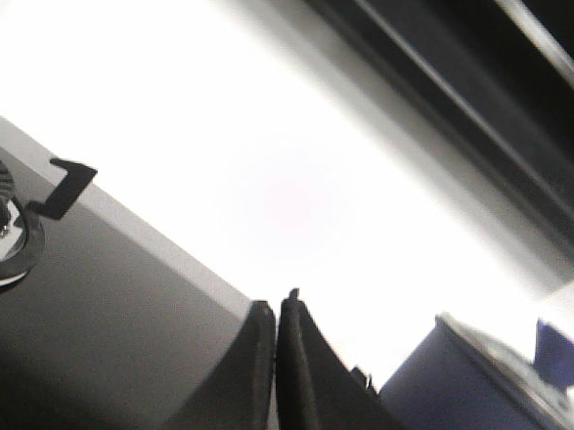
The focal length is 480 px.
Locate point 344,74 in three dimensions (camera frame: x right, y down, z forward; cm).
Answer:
(6.8, -16.5, 56.4)

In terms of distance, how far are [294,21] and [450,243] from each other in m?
0.343

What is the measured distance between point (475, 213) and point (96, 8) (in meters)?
0.514

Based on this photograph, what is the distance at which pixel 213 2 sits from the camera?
0.523 metres

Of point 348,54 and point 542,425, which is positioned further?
point 348,54

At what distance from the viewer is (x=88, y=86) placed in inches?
20.71

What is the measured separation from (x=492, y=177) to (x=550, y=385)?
27.8 centimetres

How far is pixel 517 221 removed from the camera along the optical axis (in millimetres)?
643

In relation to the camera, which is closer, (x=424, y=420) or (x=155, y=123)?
(x=424, y=420)

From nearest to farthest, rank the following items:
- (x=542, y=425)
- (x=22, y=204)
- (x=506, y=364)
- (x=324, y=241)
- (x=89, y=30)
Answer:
(x=542, y=425) < (x=506, y=364) < (x=22, y=204) < (x=89, y=30) < (x=324, y=241)

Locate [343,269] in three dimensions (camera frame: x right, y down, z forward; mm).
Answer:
(73, 70, 627)

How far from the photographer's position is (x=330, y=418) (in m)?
0.069

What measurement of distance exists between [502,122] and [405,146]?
0.111 metres

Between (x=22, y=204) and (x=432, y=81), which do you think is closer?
(x=22, y=204)

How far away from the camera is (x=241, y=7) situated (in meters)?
0.529

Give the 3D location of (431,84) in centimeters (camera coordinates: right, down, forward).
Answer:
(16.0, -14.4, 53.3)

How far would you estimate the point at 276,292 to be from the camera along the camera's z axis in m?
0.620

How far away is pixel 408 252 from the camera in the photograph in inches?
24.96

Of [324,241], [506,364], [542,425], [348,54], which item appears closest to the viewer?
[542,425]

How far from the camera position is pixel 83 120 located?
1.751ft

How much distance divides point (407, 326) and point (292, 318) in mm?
596

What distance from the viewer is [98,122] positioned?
53.6 centimetres

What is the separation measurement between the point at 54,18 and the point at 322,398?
0.551m
